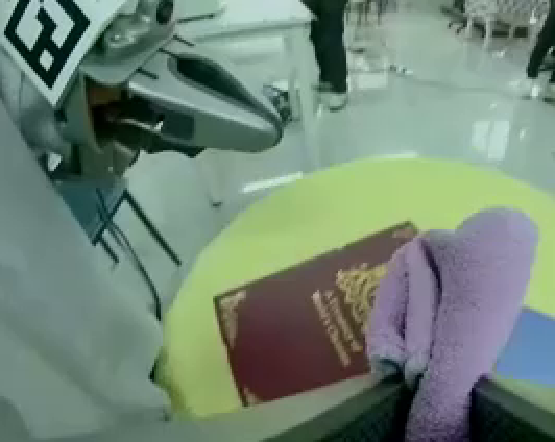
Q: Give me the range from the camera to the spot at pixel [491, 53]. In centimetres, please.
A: I'd say 288.4 centimetres.
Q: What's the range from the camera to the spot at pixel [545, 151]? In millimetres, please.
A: The camera is 1523 millimetres from the spot at pixel [545, 151].
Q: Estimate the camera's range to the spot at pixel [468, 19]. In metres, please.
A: Maybe 3.286 metres.
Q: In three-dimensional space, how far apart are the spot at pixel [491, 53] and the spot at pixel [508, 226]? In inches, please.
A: Best guess: 164.6 inches.
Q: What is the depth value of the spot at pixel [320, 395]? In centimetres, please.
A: Roughly 8.8 centimetres.
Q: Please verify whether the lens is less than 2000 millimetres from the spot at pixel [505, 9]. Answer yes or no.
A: No.
